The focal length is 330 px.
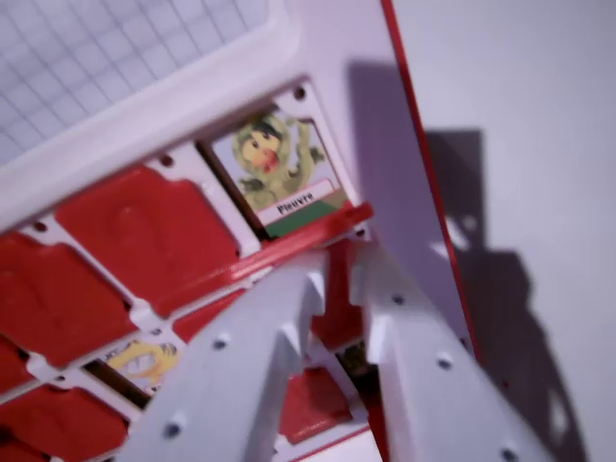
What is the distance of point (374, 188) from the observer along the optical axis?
3.19 inches

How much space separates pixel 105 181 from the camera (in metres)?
0.07

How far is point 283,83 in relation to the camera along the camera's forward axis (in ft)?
0.22

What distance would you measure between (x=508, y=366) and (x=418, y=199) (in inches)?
4.01

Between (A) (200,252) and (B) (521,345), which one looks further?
(B) (521,345)

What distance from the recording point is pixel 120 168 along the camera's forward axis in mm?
69

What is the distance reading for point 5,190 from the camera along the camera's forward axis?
0.07 meters

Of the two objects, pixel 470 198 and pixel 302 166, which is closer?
pixel 302 166

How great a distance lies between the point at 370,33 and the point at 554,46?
15.6 centimetres

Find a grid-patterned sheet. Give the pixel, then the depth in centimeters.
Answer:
(88, 58), 6.0 centimeters

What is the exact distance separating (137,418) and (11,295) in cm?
5.7

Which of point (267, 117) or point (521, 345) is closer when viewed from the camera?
point (267, 117)

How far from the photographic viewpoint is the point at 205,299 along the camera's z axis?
0.288 feet

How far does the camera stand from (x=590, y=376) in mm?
134

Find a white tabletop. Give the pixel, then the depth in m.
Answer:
(549, 115), 0.158 m

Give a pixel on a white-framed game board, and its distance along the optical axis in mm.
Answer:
(192, 106), 66 mm

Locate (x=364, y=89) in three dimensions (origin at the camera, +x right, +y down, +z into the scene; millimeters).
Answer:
(12, -27, 70)

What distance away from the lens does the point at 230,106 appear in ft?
0.22

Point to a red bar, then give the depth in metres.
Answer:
(289, 246), 0.084 metres

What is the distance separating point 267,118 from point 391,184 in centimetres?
3.3

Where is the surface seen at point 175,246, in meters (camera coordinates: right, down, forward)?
(-0.032, 0.007, 0.079)
